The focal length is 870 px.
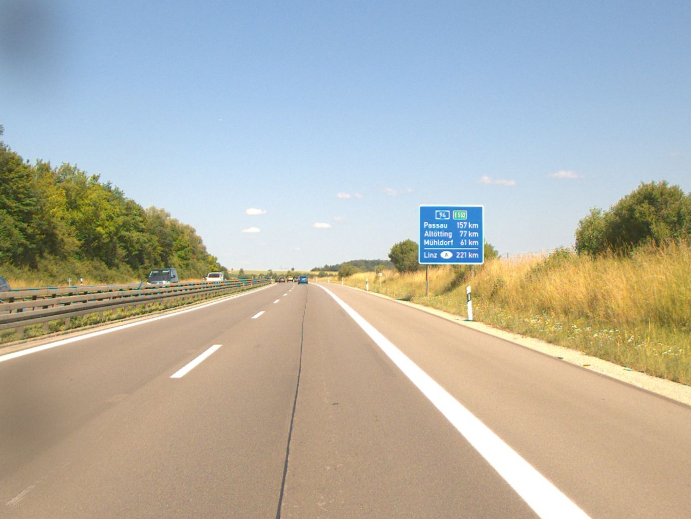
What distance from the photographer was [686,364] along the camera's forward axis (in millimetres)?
13248

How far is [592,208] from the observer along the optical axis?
3447 centimetres

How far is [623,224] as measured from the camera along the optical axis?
29.4 meters

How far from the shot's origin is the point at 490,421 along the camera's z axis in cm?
896

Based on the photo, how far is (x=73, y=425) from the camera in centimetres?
863

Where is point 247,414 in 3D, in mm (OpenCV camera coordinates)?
(-1040, 1581, 9224)

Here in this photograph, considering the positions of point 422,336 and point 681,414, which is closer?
point 681,414

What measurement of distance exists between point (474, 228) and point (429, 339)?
91.8 ft

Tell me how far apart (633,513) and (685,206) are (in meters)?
22.6

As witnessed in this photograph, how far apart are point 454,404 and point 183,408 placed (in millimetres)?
3118

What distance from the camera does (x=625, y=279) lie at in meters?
21.4

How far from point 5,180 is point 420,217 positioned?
4525 centimetres

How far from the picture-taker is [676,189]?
2790cm

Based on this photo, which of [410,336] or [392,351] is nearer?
[392,351]

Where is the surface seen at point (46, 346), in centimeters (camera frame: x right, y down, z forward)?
(-627, 175, 1808)

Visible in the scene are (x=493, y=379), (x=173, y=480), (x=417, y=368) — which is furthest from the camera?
(x=417, y=368)

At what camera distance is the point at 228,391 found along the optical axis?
1092 cm

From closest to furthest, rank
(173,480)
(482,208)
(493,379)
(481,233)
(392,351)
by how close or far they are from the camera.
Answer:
(173,480) < (493,379) < (392,351) < (482,208) < (481,233)

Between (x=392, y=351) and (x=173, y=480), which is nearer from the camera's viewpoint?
(x=173, y=480)

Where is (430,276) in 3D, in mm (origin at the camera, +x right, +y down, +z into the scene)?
(5898, 1151, 60358)

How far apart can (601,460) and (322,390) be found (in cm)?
482

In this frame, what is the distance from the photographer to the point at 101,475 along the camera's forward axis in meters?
6.54

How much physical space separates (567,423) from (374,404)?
7.35 feet
